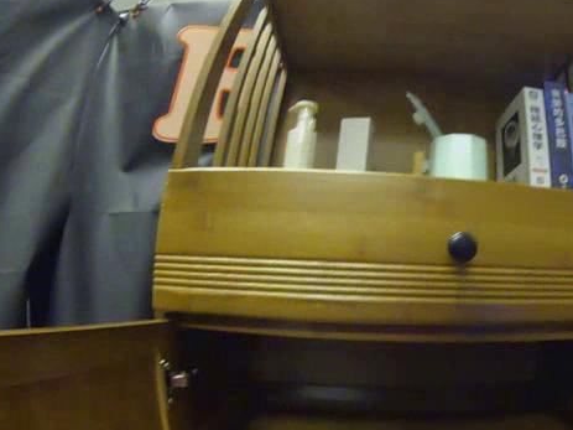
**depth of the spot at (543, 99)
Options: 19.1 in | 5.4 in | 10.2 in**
19.1 in

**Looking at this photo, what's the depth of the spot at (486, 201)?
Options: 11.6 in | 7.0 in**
11.6 in

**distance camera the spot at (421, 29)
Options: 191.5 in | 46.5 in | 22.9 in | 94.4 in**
22.9 in

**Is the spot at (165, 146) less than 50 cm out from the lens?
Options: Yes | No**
No

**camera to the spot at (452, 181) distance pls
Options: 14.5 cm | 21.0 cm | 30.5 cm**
30.5 cm

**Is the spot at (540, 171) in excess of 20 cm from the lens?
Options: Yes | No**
Yes

